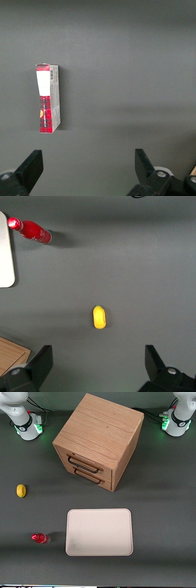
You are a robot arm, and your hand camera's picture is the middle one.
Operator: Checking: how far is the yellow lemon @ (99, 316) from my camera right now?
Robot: 22.0 in
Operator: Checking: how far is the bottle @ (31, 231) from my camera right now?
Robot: 17.0 in
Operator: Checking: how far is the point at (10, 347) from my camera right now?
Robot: 24.0 in
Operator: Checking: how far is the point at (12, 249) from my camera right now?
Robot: 22.9 in
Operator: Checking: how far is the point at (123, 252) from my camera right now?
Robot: 22.1 in
